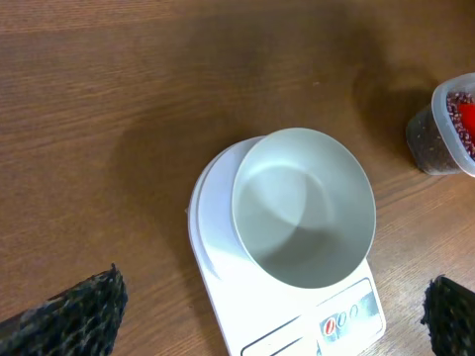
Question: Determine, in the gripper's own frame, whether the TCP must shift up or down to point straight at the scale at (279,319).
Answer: down

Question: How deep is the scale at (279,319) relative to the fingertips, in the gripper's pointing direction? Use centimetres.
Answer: 12.0

